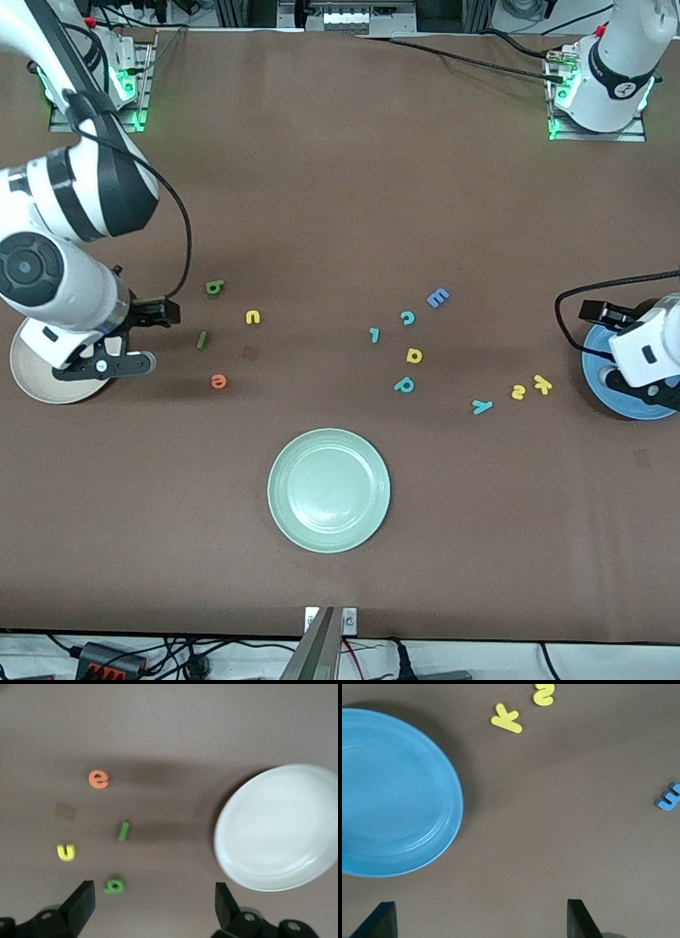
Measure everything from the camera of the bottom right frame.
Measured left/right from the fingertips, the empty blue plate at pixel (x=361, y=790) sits 14.2 centimetres left.
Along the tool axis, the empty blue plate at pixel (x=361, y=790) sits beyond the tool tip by 15.3 centimetres.
